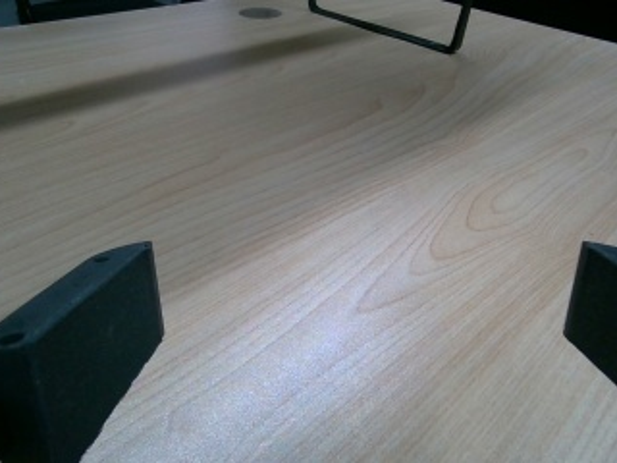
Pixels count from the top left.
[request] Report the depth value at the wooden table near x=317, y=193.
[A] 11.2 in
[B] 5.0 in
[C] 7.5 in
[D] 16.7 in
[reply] [C]
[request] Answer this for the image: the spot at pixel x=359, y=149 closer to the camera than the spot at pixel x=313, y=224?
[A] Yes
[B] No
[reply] [B]
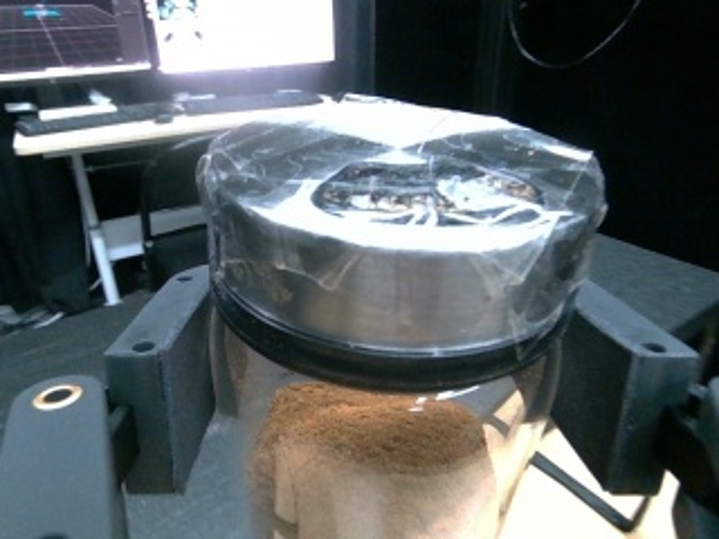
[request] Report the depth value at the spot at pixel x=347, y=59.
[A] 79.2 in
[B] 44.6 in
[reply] [A]
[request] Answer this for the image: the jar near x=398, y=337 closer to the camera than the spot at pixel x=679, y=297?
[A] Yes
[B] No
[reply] [A]
